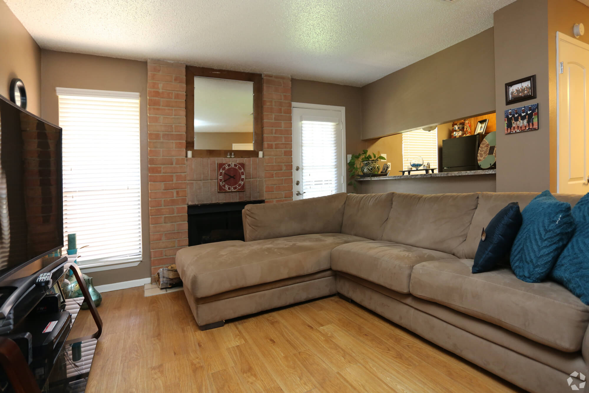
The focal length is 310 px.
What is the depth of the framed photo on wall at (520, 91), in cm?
261.5
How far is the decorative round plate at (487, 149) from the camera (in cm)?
320.7
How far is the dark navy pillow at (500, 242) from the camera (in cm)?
168.9
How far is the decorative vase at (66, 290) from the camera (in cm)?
270.3
